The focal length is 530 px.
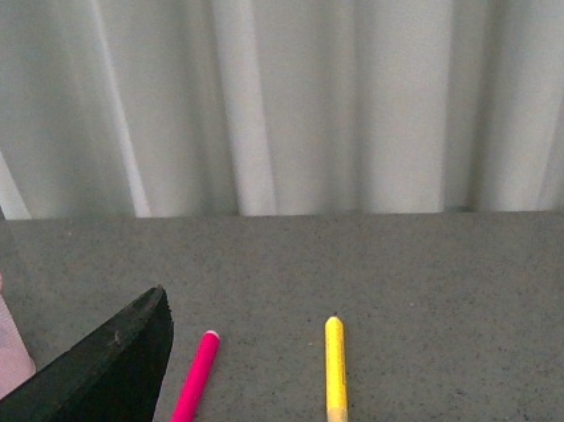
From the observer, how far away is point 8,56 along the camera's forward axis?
22.92 inches

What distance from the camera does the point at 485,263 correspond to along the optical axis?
53.7 centimetres

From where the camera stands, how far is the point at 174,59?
1.925 feet

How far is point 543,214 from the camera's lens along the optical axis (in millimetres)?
604

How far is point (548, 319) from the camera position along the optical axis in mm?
462

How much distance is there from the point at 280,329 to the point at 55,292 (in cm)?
24.1

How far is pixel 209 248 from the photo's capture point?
0.602 metres

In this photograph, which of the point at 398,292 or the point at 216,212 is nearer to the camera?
the point at 398,292

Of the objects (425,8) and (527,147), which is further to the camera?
(527,147)

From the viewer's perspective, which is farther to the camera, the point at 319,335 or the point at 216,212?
the point at 216,212

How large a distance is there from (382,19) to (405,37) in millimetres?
30

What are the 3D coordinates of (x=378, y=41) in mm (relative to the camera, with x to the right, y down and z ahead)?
(102, -179, 543)

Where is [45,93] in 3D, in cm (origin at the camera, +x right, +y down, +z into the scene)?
(-26.8, -13.5, 62.4)

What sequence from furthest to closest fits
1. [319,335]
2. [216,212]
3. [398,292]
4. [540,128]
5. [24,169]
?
[216,212] > [24,169] > [540,128] > [398,292] > [319,335]

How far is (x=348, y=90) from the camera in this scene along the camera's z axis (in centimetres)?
60.4

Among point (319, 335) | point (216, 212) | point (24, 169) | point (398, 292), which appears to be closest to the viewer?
point (319, 335)

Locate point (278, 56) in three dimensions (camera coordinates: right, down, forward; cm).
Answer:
(-0.4, -16.0, 54.2)

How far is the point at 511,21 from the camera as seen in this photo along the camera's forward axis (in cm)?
53.0

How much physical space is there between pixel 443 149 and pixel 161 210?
35.1 centimetres

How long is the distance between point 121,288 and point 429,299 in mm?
308

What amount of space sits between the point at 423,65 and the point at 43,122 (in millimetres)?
439

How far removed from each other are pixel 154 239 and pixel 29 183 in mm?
174

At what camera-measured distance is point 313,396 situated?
0.418m
